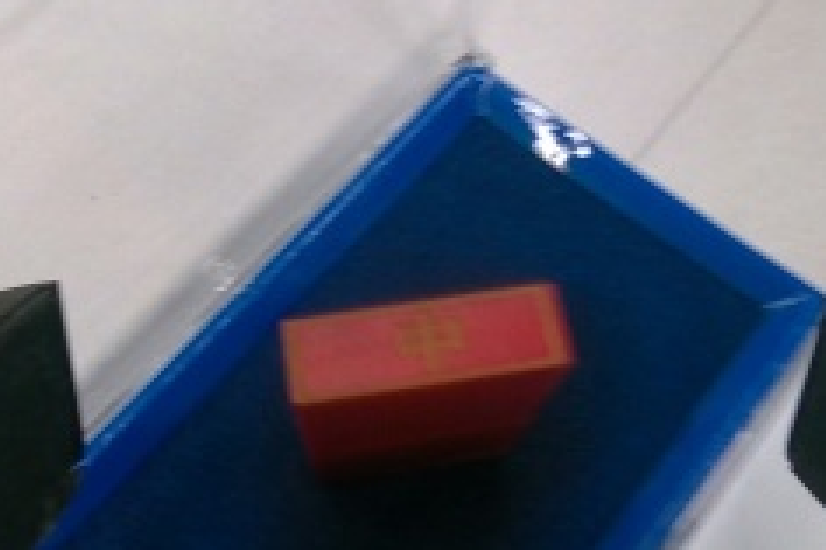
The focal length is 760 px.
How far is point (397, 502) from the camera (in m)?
0.125
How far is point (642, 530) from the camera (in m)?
0.123
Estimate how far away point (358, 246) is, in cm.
14.0
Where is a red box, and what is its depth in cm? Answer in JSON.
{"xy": [425, 376], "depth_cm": 9.2}
